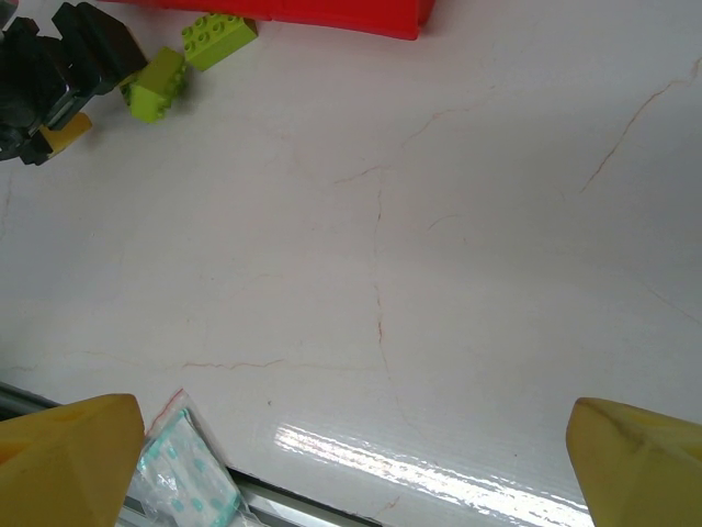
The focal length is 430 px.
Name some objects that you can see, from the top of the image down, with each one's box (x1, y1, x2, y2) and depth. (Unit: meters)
- green toy block: [182, 13, 257, 71]; 0.356 m
- clear plastic packet: [132, 390, 262, 527]; 0.331 m

